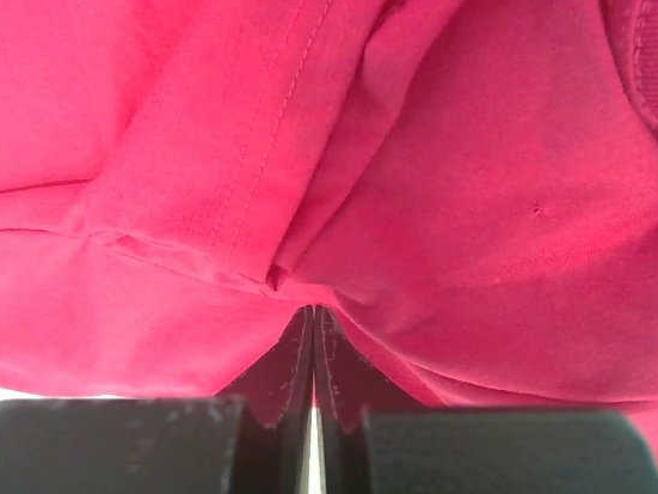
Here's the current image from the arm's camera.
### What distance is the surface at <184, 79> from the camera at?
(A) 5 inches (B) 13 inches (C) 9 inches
A

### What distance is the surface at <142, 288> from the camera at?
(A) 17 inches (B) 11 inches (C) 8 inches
C

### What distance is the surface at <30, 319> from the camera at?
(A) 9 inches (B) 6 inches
A

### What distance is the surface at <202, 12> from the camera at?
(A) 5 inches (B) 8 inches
A

